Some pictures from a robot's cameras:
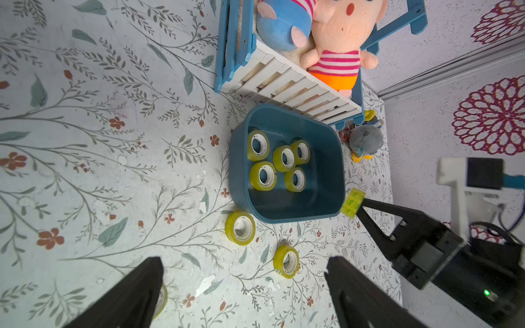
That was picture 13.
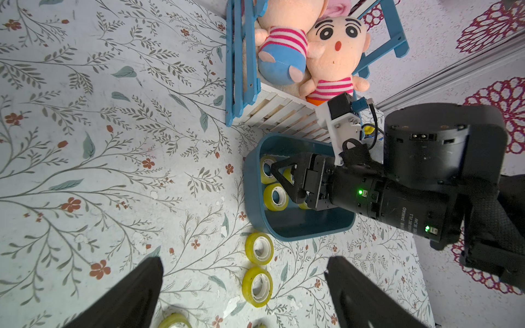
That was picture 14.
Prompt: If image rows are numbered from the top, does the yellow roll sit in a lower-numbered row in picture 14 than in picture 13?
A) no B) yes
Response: A)

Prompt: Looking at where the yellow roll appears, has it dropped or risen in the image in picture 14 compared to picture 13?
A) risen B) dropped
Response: B)

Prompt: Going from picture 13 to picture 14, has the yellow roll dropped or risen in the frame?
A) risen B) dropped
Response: B)

